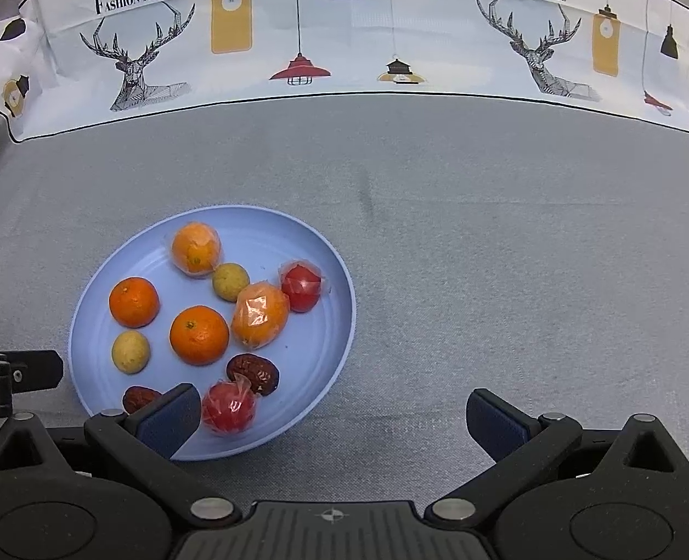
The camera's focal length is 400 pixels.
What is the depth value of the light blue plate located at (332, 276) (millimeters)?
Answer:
The camera is 276 mm from the light blue plate located at (332, 276).
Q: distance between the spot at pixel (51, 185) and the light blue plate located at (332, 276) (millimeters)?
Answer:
I'd say 364 mm.
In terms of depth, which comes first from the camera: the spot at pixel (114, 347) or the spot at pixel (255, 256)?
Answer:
The spot at pixel (114, 347), it seems.
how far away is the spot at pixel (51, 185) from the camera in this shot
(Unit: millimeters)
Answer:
The camera is 381 mm from the spot at pixel (51, 185).
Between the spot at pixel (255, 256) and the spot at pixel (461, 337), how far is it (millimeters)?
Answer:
~159 mm
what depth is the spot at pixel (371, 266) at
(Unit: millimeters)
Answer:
Estimated at 305 mm.
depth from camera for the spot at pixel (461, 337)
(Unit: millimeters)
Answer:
Maybe 266 mm.
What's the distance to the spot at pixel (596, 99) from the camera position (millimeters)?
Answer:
About 506 mm from the camera.
